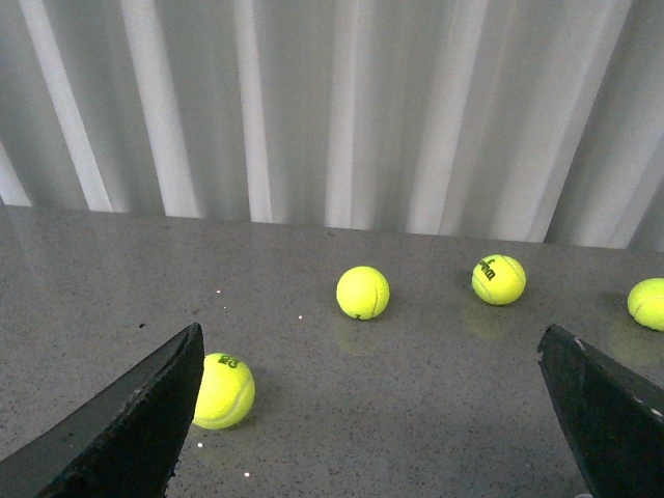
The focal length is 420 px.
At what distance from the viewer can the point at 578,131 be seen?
62.9 cm

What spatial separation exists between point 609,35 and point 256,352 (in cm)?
62.3

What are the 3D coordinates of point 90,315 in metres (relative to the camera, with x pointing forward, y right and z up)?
(0.510, -0.299, -0.076)

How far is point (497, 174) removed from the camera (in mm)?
702

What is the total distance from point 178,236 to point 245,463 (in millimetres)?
432

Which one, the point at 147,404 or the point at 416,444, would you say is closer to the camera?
the point at 147,404

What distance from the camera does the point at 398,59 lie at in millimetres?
610

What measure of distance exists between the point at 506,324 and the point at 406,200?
282 mm

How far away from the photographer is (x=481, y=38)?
57.2 centimetres

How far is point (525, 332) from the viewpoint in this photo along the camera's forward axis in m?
0.527

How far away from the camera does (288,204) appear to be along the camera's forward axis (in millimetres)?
751

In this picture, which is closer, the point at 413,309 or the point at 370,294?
the point at 370,294

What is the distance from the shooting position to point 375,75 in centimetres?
61.3

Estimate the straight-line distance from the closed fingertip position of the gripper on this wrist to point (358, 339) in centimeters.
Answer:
40.7

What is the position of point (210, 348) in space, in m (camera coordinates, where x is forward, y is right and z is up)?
(0.474, -0.140, -0.107)

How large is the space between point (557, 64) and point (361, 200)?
0.352 metres

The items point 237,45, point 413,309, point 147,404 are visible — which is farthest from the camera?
point 237,45

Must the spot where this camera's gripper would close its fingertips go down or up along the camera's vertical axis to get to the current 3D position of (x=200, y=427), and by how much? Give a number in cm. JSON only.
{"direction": "down", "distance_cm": 14.0}

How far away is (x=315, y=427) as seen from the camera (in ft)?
1.290

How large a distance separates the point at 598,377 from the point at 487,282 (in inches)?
19.57

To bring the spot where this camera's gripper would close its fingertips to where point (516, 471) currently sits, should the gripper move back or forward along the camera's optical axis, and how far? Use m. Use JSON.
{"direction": "forward", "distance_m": 0.264}

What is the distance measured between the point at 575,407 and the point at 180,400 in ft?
0.274

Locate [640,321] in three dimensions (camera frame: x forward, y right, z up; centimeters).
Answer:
(54.5, 41.1, -8.8)

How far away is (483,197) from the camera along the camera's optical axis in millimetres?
722

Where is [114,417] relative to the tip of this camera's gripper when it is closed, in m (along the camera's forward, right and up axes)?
(-0.035, -0.044, -0.005)

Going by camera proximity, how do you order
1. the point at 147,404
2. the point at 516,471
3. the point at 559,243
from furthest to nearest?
the point at 559,243 > the point at 516,471 > the point at 147,404

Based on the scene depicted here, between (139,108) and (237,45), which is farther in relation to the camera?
(139,108)
